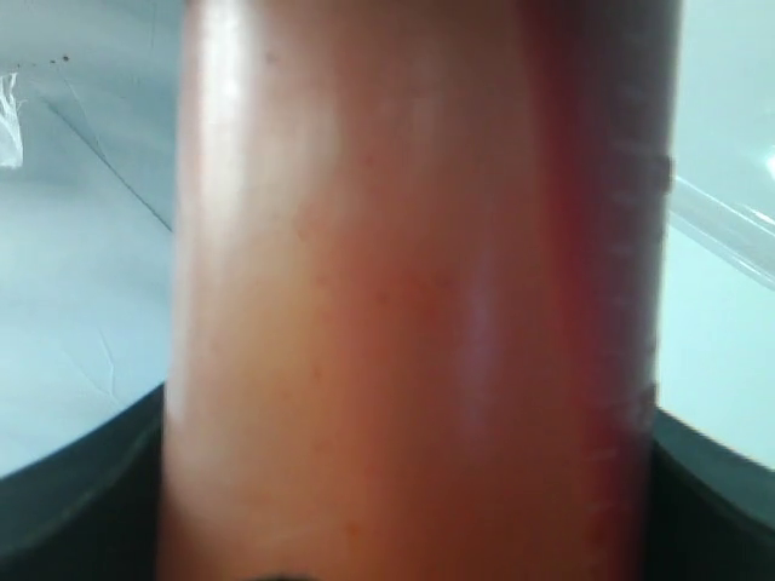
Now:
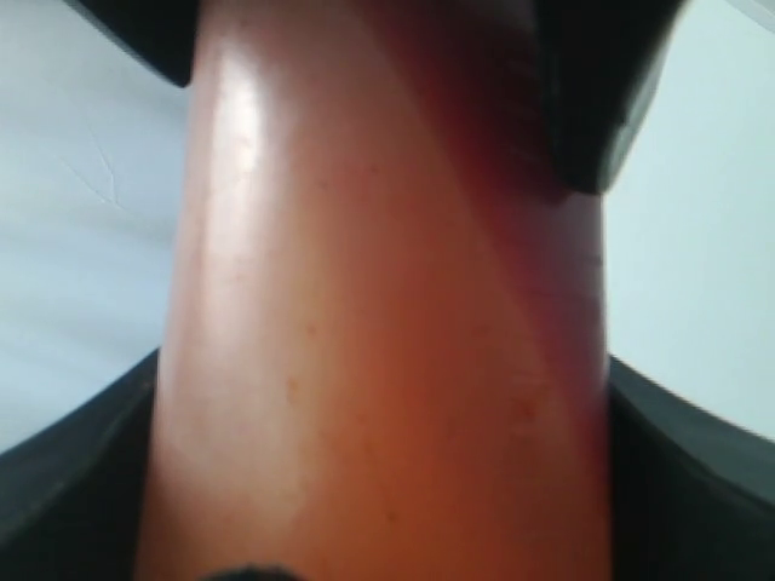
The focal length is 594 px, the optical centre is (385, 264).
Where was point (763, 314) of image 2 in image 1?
hidden
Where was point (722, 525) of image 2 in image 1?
on the gripper
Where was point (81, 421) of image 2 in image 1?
on the gripper
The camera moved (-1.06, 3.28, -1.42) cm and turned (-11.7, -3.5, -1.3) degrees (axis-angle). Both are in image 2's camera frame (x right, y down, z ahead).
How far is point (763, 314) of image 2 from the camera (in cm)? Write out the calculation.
Same point in image 1: hidden, so can't triangulate
Depth by eye ≈ 31.4 cm
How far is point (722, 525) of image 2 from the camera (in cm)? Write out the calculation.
Same point in image 1: it moves with the camera, so can't triangulate
Depth by eye ≈ 7.3 cm
